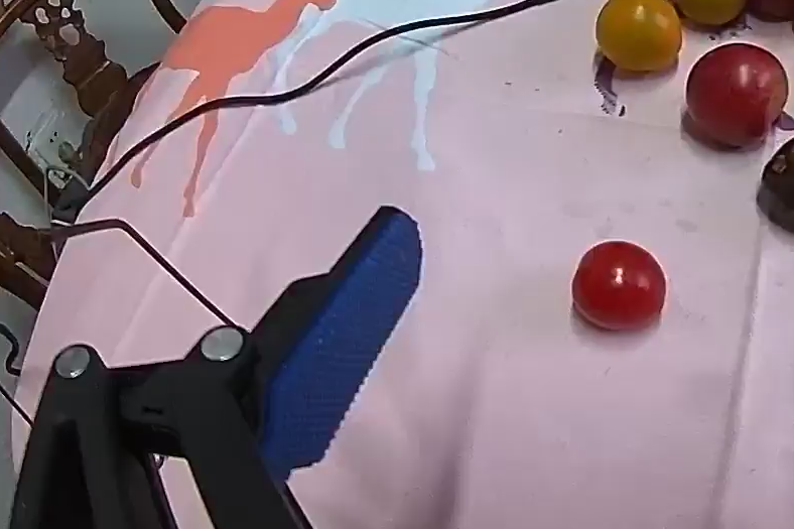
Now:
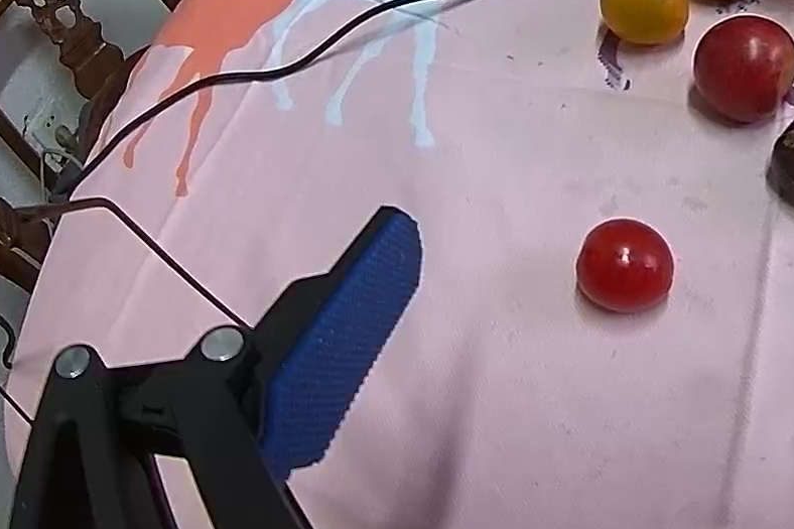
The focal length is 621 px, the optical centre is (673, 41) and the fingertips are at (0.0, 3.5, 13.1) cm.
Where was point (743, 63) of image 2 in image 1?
[733, 90]
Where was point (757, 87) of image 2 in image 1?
[747, 112]
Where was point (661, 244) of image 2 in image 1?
[653, 264]
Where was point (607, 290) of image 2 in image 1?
[601, 309]
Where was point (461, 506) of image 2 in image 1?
[462, 519]
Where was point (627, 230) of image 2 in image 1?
[620, 251]
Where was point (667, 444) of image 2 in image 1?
[659, 457]
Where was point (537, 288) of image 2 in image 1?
[533, 308]
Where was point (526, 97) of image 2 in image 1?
[523, 122]
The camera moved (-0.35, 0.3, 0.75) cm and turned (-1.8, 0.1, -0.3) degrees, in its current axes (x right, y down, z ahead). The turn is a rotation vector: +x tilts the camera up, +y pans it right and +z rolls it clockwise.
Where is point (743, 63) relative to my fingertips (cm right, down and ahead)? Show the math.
Match in image 1: (733, 90)
Lens distortion: small
Without the rotation = (733, 90) rotated by (1.8, -0.1, 0.3) degrees = (732, 71)
Shift in x = 732 - 743 = -11 px
Pixels from centre = 732 - 673 = 59 px
Depth = (focal length * move right - pixels from centre * move ahead) / shift = (621 * (-0.35) - 59 * 0.75) / (-11) = (-217.35 - 44.25) / (-11) = -261.6 / (-11) = 23.8 cm
Right of the camera = (x - centre x) * depth / focal length = (743 - 673) * 23.8 / 621 = 2.7 cm
Down from the camera = (y - centre y) * depth / focal length = (63 - 41) * 23.8 / 621 = 0.8 cm
From the fingertips = (right, down, depth) - fingertips = (2.7, 0.8, 23.8) - (0.0, 3.5, 13.1) = (2.7, -2.7, 10.7) cm
Would the fingertips close on that exact spot? no
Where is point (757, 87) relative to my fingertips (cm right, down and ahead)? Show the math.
Match in image 1: (747, 112)
Lens distortion: small
Without the rotation = (747, 112) rotated by (1.8, -0.1, 0.3) degrees = (745, 93)
Shift in x = 745 - 757 = -12 px
Pixels from centre = 745 - 673 = 72 px
Depth = (focal length * move right - pixels from centre * move ahead) / shift = (621 * (-0.35) - 72 * 0.75) / (-12) = (-217.35 - 54) / (-12) = -271.35 / (-12) = 22.6 cm
Right of the camera = (x - centre x) * depth / focal length = (757 - 673) * 22.6 / 621 = 3.1 cm
Down from the camera = (y - centre y) * depth / focal length = (87 - 41) * 22.6 / 621 = 1.7 cm
From the fingertips = (right, down, depth) - fingertips = (3.1, 1.7, 22.6) - (0.0, 3.5, 13.1) = (3.1, -1.8, 9.5) cm
Would the fingertips close on that exact spot? no
